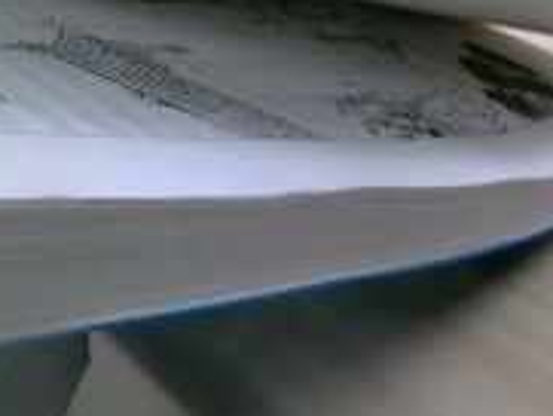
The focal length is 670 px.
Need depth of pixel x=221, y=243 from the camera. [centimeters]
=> Around 10.0 cm.
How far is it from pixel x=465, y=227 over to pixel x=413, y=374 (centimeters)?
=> It comes to 4.2 cm.
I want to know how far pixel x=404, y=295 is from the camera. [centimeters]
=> Pixel x=404, y=295 sits about 17.3 cm away.
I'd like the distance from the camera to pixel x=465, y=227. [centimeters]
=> Its depth is about 13.3 cm.
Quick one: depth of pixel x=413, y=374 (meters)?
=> I'd estimate 0.156 m.
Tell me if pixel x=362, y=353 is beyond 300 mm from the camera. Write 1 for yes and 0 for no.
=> 0
